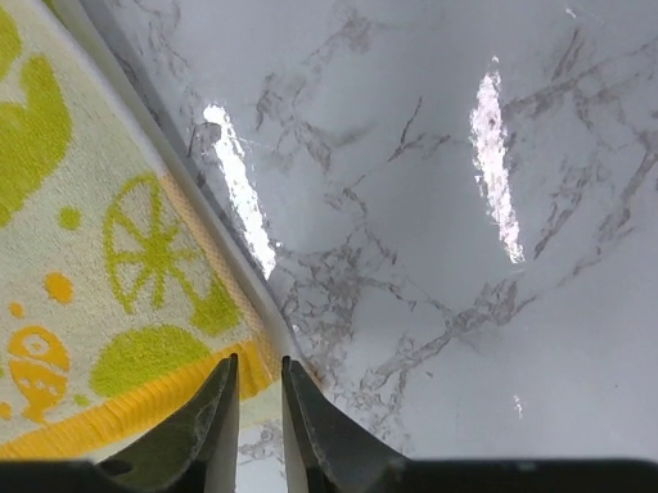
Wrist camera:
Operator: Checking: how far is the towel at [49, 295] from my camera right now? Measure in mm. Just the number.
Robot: 177
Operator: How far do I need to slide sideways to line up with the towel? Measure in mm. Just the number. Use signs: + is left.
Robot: +74
